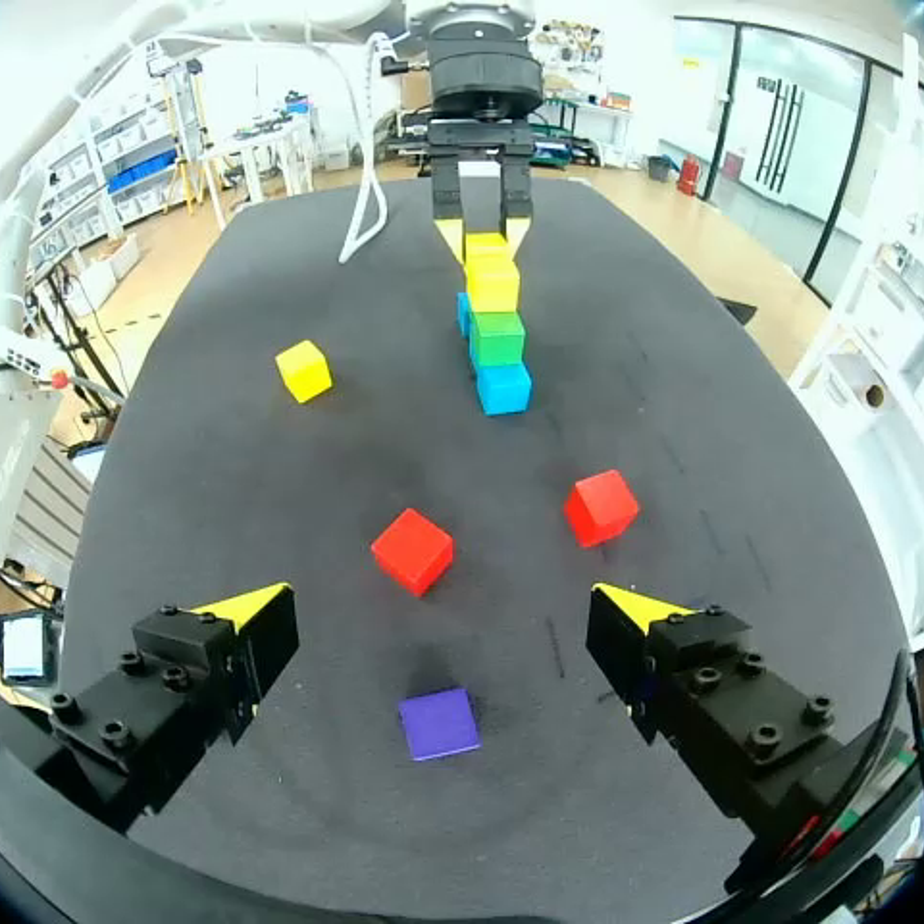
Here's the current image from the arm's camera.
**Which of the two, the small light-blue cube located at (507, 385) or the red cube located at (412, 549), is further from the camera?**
the small light-blue cube

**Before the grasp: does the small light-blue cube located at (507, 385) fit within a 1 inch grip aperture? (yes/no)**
no

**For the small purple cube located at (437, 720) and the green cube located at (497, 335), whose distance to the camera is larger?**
the green cube

